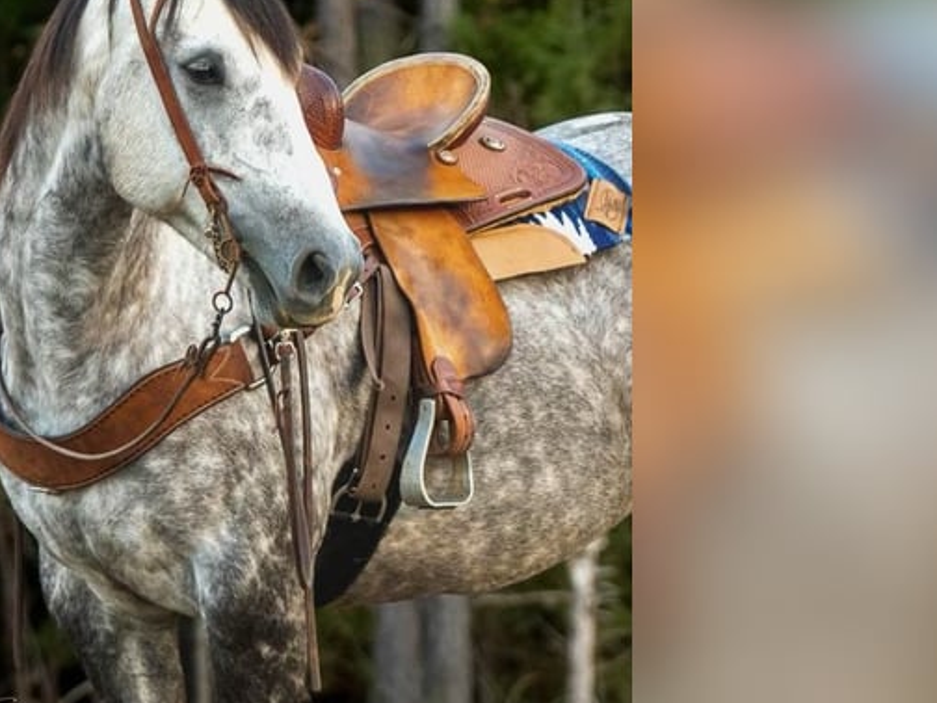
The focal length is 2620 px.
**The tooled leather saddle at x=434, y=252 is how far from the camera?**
4.18 m.

